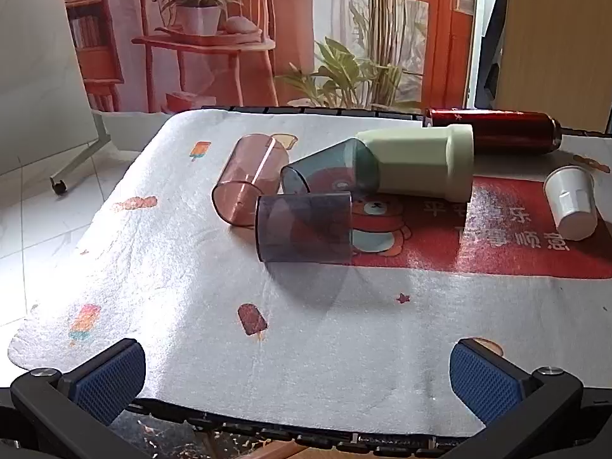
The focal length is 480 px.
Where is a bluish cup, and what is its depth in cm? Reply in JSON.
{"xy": [332, 174], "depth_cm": 49.4}
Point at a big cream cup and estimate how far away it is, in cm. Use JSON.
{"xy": [421, 161], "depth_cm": 49.2}
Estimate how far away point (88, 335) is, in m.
0.404
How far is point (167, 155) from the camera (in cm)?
64.0
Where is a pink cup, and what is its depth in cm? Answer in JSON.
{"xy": [245, 181], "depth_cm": 47.9}
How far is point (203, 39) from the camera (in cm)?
119.8
